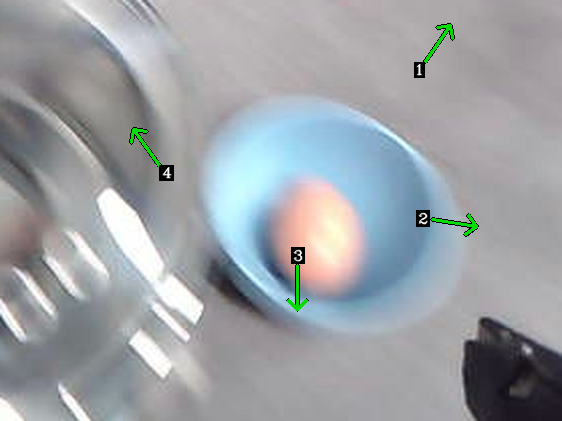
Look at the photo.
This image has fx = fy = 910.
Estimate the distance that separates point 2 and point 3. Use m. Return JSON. {"answer_m": 0.154}
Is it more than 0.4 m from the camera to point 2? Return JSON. {"answer": true}
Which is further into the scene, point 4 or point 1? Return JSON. {"answer": "point 1"}
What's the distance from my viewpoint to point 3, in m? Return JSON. {"answer_m": 0.426}
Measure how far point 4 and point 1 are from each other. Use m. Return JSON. {"answer_m": 0.288}
